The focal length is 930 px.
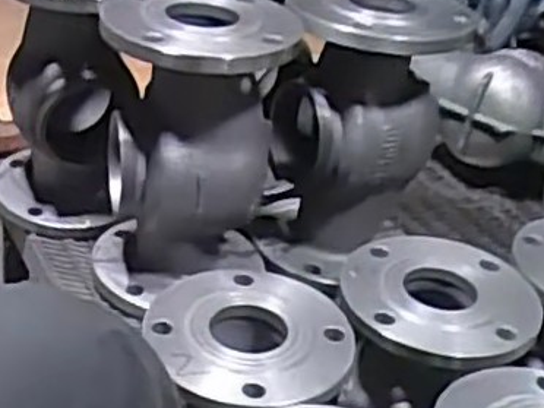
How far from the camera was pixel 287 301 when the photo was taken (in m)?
0.82

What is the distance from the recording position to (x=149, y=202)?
0.86 meters

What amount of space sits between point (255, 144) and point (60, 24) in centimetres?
23.3

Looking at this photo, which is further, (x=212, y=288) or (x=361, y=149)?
(x=361, y=149)

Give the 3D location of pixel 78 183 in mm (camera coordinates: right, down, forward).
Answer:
(-214, -23, 1005)

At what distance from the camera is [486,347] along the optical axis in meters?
0.80

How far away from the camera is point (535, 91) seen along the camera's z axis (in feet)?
3.78

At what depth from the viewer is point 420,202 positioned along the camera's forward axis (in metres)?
1.18

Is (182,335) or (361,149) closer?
(182,335)

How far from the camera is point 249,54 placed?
797 mm

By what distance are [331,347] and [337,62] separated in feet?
0.91

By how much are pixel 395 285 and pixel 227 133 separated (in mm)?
209

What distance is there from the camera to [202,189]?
85.0 cm

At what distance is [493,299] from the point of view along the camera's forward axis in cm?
86.0

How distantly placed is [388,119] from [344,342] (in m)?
0.24

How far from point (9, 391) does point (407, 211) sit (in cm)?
80.6

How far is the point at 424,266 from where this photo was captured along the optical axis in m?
0.91

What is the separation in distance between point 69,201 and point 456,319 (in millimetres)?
454

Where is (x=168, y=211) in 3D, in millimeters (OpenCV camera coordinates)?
(-98, 7, 863)

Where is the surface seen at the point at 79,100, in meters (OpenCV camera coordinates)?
(-0.215, -0.115, 1.022)
